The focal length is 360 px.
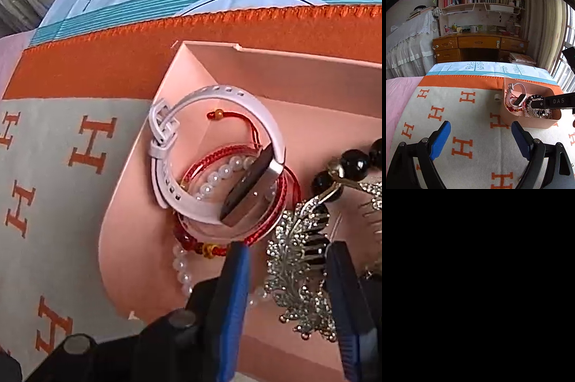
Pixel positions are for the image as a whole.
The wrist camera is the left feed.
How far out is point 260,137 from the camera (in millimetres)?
186

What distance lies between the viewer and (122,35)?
29.3 cm

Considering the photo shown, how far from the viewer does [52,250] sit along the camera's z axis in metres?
0.259

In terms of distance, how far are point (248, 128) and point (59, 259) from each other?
0.556 ft

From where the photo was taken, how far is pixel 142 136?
0.556 ft

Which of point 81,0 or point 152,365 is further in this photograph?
point 81,0

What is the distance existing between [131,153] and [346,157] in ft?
0.328

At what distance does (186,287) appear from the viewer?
182mm

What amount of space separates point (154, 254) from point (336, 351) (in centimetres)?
10.3

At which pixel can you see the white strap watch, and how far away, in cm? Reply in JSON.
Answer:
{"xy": [199, 161], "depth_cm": 19.2}

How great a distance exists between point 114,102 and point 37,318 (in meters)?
0.181

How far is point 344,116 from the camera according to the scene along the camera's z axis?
0.534ft

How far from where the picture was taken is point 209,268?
179 millimetres

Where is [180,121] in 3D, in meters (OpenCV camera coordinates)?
(-0.006, -0.036, 0.185)

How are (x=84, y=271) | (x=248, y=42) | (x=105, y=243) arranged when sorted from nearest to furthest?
1. (x=105, y=243)
2. (x=248, y=42)
3. (x=84, y=271)

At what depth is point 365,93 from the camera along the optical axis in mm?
138

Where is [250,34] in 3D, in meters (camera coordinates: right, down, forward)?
(0.036, -0.103, 0.214)

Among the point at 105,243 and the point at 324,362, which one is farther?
the point at 105,243
